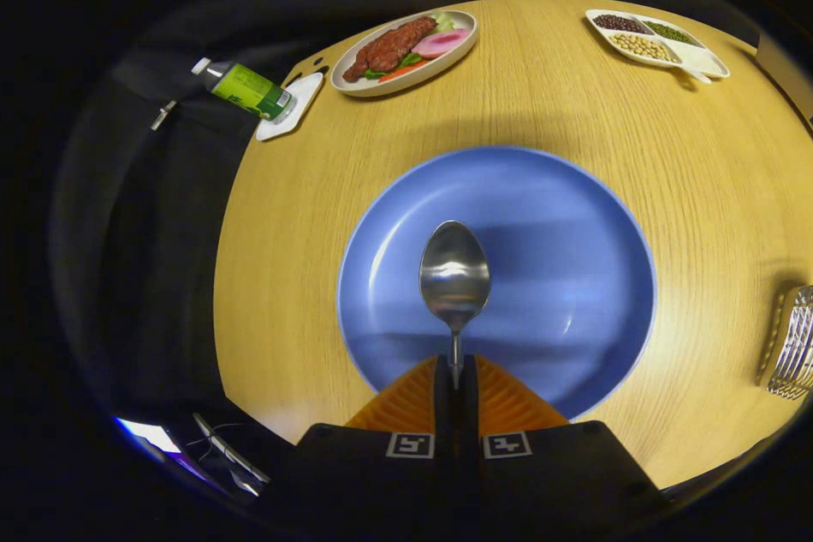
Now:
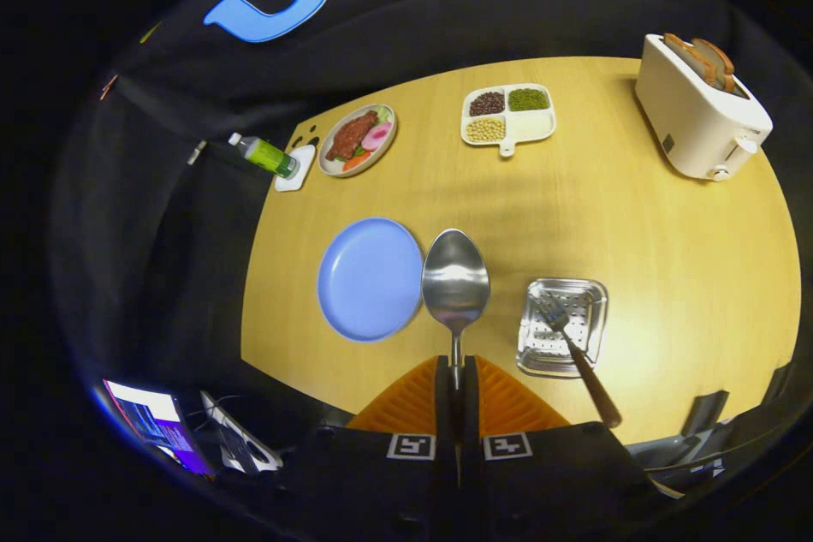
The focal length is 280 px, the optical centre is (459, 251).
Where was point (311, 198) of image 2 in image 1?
[315, 138]
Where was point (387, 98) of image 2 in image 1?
[446, 10]
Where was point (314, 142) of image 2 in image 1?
[322, 70]
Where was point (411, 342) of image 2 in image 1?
hidden
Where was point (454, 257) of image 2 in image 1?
moved
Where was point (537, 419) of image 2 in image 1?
on the gripper
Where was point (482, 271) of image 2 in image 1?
moved
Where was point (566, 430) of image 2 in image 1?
on the gripper
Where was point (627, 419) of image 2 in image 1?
out of view
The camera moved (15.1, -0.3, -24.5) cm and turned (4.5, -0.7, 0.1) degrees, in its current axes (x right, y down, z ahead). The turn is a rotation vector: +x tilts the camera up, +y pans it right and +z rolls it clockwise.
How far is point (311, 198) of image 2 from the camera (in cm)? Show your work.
In image 1: (315, 138)
Lens distortion: too large to triangulate
Estimated depth ≈ 54.9 cm
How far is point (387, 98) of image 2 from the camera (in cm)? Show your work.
In image 1: (446, 10)
Lens distortion: too large to triangulate
Estimated depth ≈ 57.6 cm
